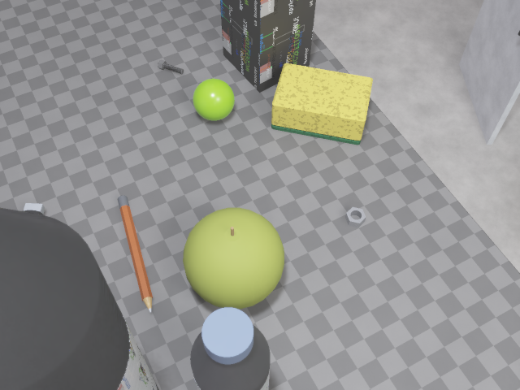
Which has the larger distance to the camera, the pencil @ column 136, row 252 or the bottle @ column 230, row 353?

pencil

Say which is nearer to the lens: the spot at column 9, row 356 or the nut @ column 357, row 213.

spot at column 9, row 356

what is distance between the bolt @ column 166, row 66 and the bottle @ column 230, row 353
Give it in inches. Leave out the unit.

16.0

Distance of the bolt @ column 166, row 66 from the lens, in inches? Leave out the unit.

25.8

